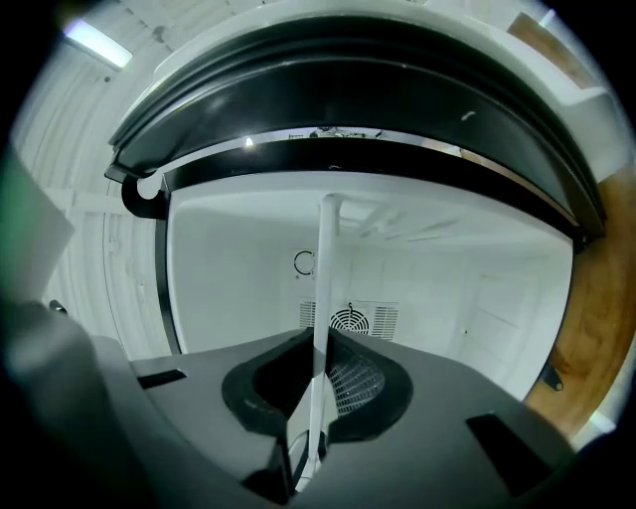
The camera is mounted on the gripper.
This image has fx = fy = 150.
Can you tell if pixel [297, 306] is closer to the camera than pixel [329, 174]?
Nope.
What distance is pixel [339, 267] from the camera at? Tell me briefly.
Pixel [339, 267] sits about 26.7 cm away.
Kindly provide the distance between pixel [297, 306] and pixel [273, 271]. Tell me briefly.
My estimate is 8.1 cm.
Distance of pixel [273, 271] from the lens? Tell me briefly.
Around 26.9 cm.
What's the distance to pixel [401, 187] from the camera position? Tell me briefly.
6.9 cm.
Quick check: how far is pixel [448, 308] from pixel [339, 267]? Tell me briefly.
approx 24.7 cm
